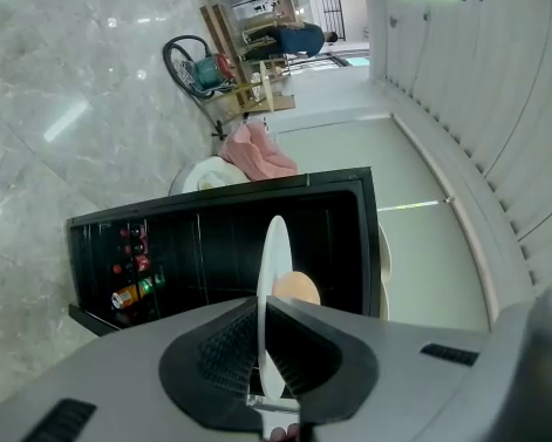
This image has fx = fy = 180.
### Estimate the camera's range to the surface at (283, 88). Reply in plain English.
Roughly 3.20m from the viewpoint.

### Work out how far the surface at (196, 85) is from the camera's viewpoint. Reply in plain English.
The camera is 1.30m from the surface at (196, 85).

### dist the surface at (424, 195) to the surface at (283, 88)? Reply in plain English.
~3.31m

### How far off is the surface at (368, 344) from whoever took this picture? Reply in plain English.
It's roughly 0.05m from the lens.

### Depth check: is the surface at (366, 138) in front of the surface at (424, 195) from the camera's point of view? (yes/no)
no

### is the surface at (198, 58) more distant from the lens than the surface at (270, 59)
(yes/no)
no

